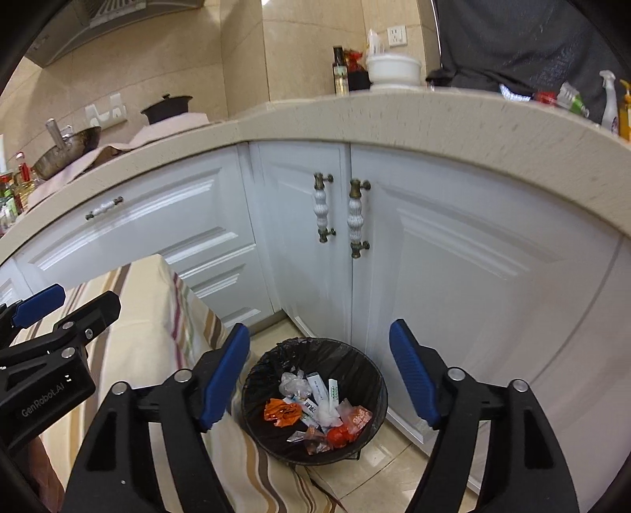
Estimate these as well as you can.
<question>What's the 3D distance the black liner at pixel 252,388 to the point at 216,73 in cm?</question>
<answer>127.5</answer>
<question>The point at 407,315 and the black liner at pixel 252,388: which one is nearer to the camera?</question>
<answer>point at 407,315</answer>
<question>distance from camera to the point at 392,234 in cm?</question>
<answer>30.9</answer>
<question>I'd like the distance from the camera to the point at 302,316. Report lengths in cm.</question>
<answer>77.3</answer>
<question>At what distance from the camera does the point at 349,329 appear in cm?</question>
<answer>51.9</answer>
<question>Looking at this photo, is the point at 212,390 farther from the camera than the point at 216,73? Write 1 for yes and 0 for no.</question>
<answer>0</answer>
